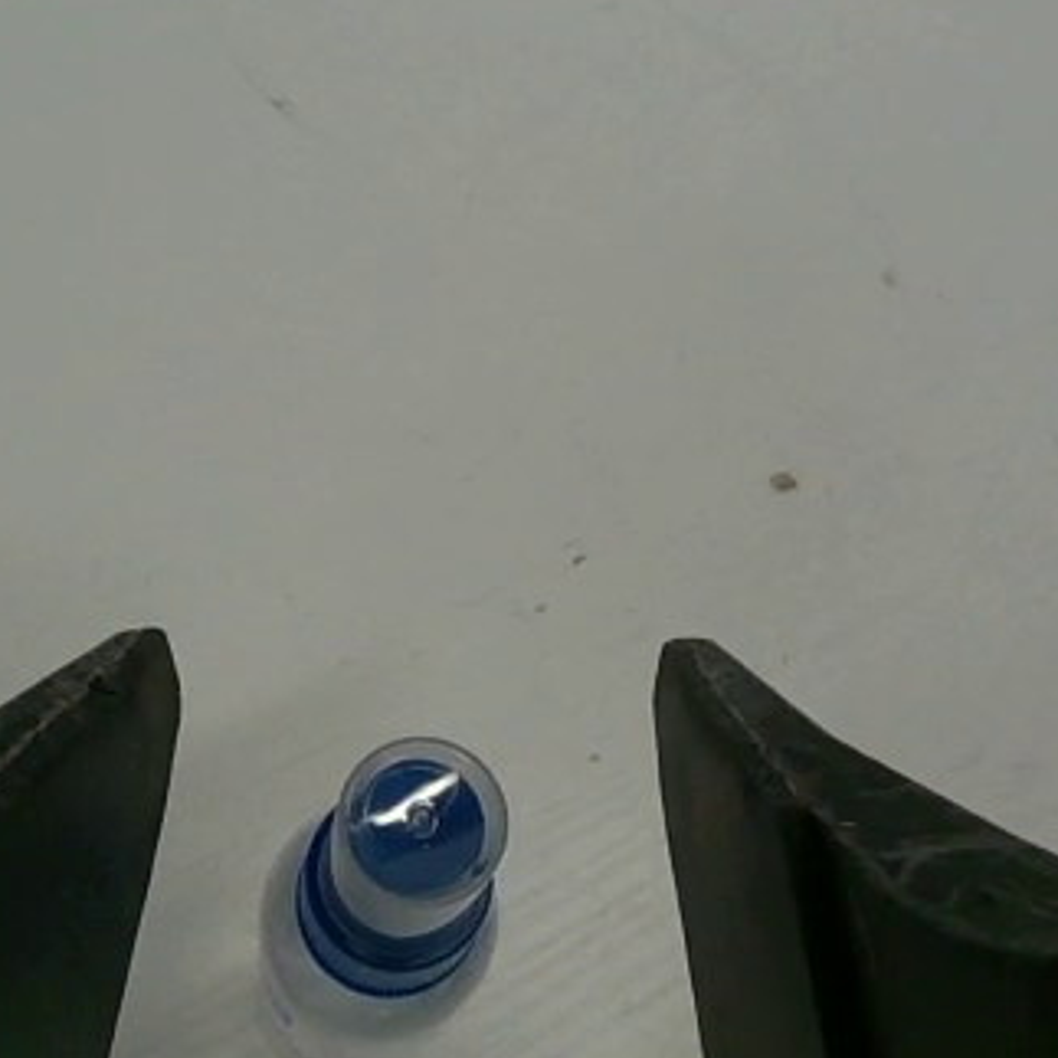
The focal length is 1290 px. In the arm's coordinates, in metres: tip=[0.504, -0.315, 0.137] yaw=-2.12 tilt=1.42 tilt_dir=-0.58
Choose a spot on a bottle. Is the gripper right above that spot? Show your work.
Bottle: pixel (384, 892)
Where the gripper would land: (341, 904)
Error right in the image: about -0.002 m
Error up in the image: about -0.028 m
Image right, in the arm's axes = (cos(yaw), sin(yaw)) = (cos(-2.12), sin(-2.12)) = (-0.522, -0.853)
Image up, in the arm's axes = (-sin(yaw), cos(yaw)) = (0.853, -0.522)
Move = error right * image right + error up * image up = -0.002 * (-0.522, -0.853) + (-0.028) * (0.853, -0.522) = (-0.023, 0.016) m
Goal = tip + move = (0.504, -0.315) + (-0.023, 0.016) = (0.481, -0.299) m
Length of the move = sqrt((-0.023)^2 + 0.016^2) = 0.028 m
Lined up (within 0.02 m)? 0.028 >= 0.02, so no
